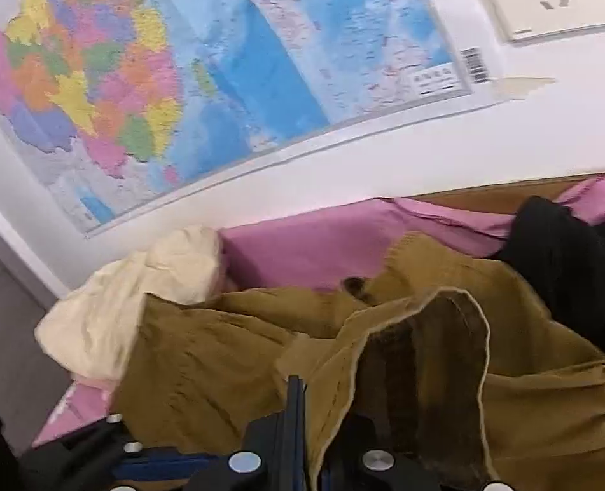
Pixel x=127, y=58 and the jacket located at x=543, y=410: which is further from the camera?

Farther: pixel x=127, y=58

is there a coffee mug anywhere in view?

No, there's no coffee mug in view.

Along the viewing direction, how far away is pixel x=534, y=281 in inches?

Roughly 8.4 inches.

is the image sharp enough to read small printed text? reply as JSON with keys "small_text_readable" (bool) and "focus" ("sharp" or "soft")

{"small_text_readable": false, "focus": "soft"}

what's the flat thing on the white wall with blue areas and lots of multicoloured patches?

It's a map.

